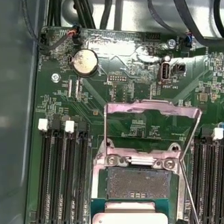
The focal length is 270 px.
Determine whether the open motherboard socket near (136, 185) is positioned at a distance of less than 400 millimetres from the camera. (yes/no) Yes
Determine whether point (138, 202) is positioned at a distance of less than 400 millimetres from the camera. (yes/no) Yes
Determine whether point (186, 22) is positioned at a distance of less than 81 millimetres from the camera. (yes/no) No
Determine whether point (7, 160) is positioned at a distance of less than 93 millimetres from the camera. (yes/no) No
Determine whether point (161, 89) is positioned at a distance of less than 440 millimetres from the camera. (yes/no) Yes
Determine whether point (92, 53) is positioned at a distance of less than 530 millimetres from the camera. (yes/no) Yes
